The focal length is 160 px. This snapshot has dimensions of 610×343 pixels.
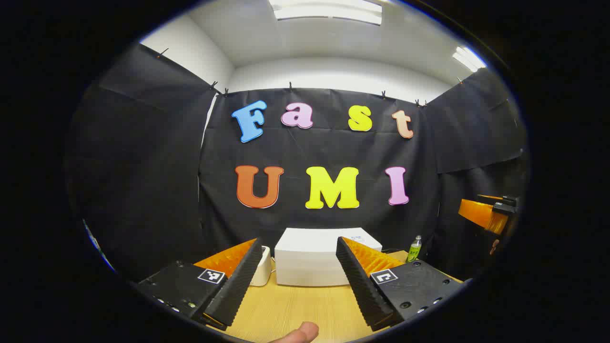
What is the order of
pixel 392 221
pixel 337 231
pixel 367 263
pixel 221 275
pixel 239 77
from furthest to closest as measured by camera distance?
pixel 239 77 → pixel 392 221 → pixel 337 231 → pixel 367 263 → pixel 221 275

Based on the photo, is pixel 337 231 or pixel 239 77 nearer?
pixel 337 231

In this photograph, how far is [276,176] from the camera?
0.92 m

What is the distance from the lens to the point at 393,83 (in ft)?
3.81

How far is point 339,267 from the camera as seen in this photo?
1.435ft

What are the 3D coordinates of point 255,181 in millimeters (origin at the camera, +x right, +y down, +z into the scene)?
(-289, 51, 903)

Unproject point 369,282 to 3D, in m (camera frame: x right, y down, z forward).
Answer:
(0.038, 0.071, 0.061)

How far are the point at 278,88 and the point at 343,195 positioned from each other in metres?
1.00

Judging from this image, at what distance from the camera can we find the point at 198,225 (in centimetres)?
75.3

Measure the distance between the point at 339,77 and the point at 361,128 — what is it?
2.237 feet

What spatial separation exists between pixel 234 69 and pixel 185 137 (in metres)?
1.12

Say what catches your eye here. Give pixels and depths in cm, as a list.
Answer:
- small white appliance [263,271]: 44.3 cm
- green bottle [414,248]: 50.0 cm
- microwave [310,259]: 44.4 cm

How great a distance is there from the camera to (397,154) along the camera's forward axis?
0.90 meters

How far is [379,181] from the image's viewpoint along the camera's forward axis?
89.7 cm

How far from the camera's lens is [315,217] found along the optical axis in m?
0.90

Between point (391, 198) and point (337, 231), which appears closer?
point (337, 231)

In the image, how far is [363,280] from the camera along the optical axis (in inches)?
2.56

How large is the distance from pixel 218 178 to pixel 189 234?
459 mm
